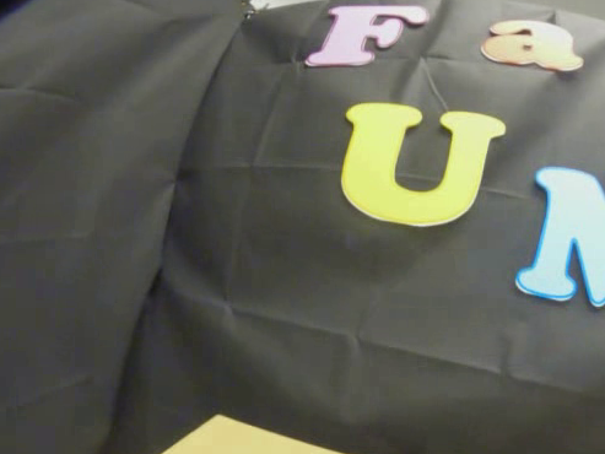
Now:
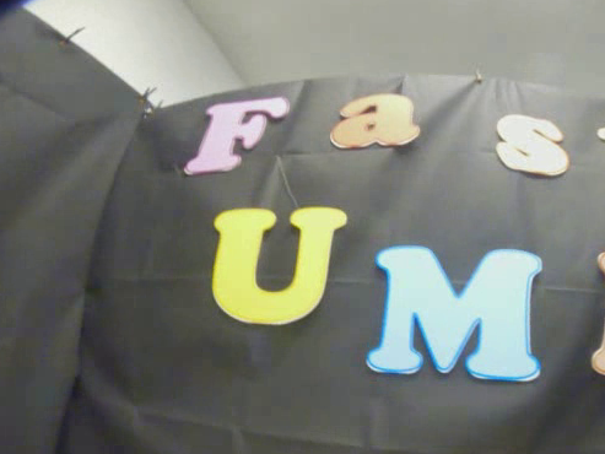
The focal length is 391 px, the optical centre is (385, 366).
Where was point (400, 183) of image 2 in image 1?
[562, 107]
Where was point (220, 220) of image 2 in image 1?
[353, 111]
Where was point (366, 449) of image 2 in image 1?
[504, 378]
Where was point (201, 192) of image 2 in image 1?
[327, 84]
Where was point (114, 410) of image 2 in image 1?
[200, 312]
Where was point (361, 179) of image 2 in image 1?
[517, 96]
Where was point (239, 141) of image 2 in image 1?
[372, 40]
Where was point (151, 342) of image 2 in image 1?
[256, 238]
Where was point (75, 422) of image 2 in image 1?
[146, 325]
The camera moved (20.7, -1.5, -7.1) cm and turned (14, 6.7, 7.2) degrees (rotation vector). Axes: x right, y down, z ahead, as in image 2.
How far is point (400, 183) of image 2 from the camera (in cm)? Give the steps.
In image 1: (562, 107)
Lens distortion: too large to triangulate
Depth ≈ 84.2 cm
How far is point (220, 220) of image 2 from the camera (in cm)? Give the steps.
In image 1: (353, 111)
Lens distortion: too large to triangulate
Depth ≈ 90.9 cm
